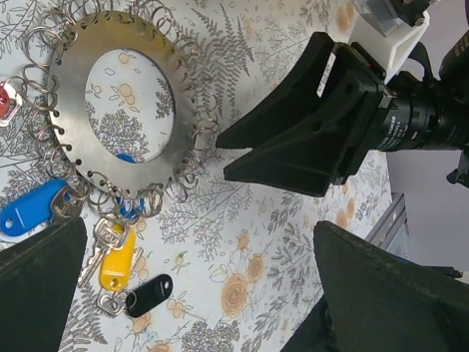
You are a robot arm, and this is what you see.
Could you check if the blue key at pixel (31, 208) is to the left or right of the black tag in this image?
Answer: Left.
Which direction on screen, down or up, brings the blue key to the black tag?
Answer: Down.
